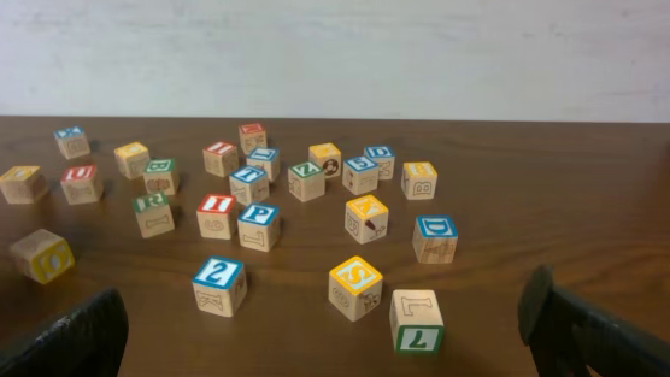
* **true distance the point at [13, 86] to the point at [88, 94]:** 11 centimeters.
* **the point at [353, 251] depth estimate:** 36 centimeters.
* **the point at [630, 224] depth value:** 40 centimeters.
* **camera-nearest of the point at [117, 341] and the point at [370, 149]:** The point at [117, 341].
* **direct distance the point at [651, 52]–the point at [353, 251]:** 55 centimeters.
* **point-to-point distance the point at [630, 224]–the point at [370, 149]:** 27 centimeters.
